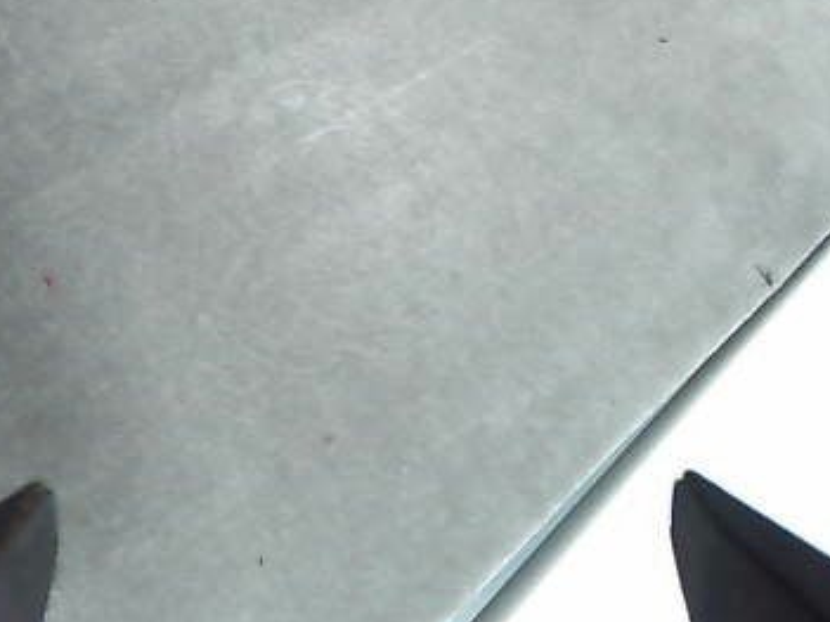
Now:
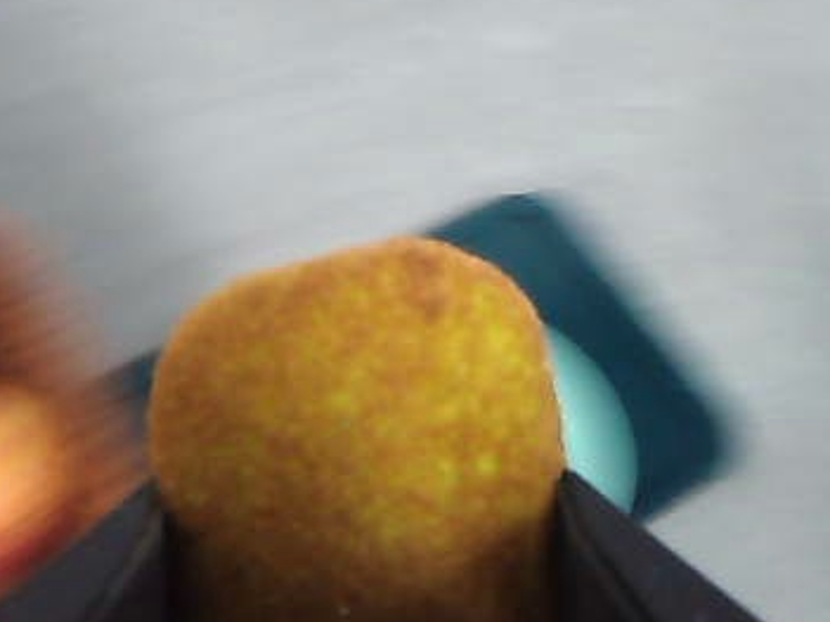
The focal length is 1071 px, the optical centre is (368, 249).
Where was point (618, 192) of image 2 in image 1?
out of view
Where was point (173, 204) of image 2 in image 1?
out of view
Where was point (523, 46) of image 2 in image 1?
out of view
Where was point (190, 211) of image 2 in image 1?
out of view
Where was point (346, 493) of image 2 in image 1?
out of view
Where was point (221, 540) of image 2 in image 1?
moved
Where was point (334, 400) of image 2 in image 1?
out of view
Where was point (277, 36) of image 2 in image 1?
out of view
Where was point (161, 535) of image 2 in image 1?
on the gripper
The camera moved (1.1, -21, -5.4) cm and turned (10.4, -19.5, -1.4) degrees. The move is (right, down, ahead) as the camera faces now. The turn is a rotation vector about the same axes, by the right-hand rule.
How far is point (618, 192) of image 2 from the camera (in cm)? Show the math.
Match in image 1: out of view, so can't triangulate
Depth by eye ~ 55.7 cm
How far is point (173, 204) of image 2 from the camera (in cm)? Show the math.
Match in image 1: out of view, so can't triangulate
Depth by eye ~ 51.2 cm
